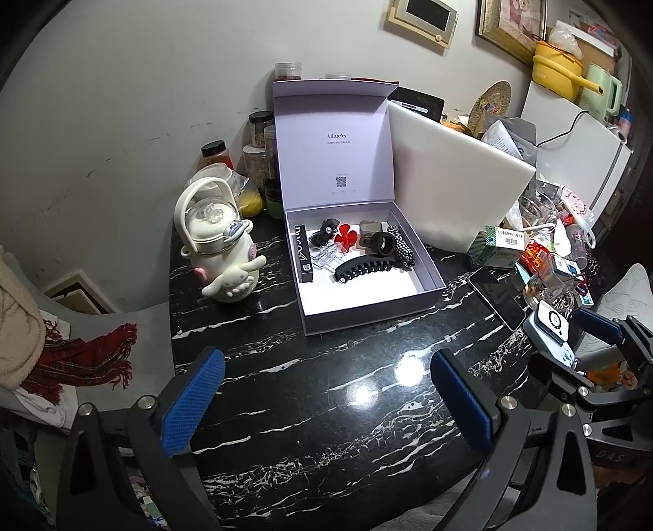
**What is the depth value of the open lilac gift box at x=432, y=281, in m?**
About 0.394m from the camera.

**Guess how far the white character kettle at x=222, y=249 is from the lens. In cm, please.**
Roughly 30.3cm from the viewpoint.

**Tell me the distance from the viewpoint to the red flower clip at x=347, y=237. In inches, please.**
The camera is 18.0in from the red flower clip at x=347, y=237.

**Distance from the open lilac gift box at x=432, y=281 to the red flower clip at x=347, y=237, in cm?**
Roughly 17.2cm.

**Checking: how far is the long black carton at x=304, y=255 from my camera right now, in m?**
About 0.426m from the camera.

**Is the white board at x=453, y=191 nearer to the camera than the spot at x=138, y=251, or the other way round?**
The white board at x=453, y=191 is the nearer one.

